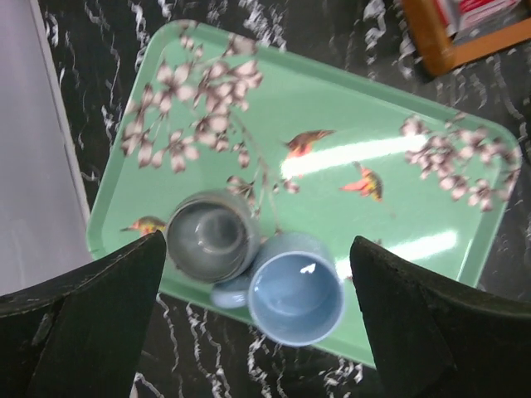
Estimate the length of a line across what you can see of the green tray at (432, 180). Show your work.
True span ≈ 44.9 cm
Edges: (118, 135), (483, 262)
Apparent span = sqrt((483 - 118)^2 + (262 - 135)^2) = 386 px
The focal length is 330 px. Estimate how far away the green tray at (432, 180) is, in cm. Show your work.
Distance = focal length * true span / apparent span = 330 * 44.9 / 386 = 38.4 cm
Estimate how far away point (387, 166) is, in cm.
38.0
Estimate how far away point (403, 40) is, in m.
0.382
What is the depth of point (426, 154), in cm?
37.8
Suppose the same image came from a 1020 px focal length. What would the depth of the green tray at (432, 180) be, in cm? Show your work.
Distance = focal length * true span / apparent span = 1020 * 44.9 / 386 = 118.6 cm
